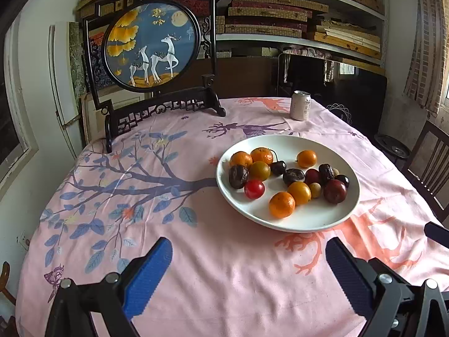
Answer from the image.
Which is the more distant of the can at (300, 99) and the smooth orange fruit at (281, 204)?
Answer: The can.
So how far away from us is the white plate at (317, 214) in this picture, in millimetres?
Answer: Approx. 285 mm.
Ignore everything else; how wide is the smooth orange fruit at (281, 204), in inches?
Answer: Approx. 1.5 in.
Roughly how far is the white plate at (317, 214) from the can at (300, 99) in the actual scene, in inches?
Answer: Approx. 16.0 in.
